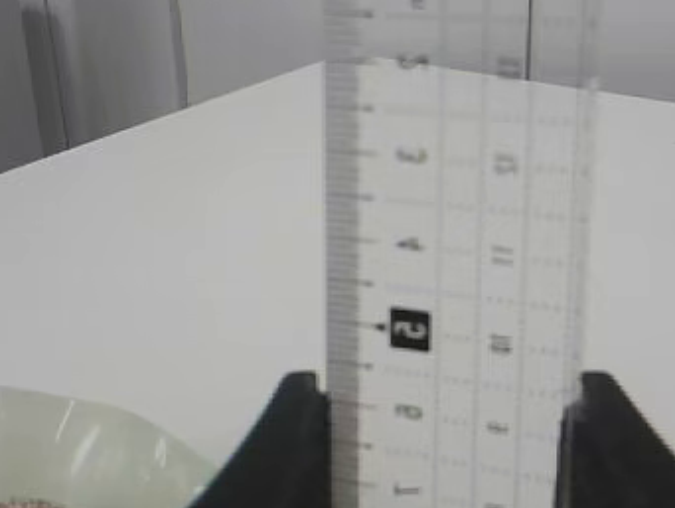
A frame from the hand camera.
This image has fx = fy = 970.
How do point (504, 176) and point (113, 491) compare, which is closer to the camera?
point (504, 176)
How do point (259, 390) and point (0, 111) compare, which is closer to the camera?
point (259, 390)
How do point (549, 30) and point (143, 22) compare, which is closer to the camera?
point (549, 30)
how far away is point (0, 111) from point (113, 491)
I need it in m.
1.164
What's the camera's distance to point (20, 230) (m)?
0.651
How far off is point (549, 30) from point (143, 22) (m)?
1.255
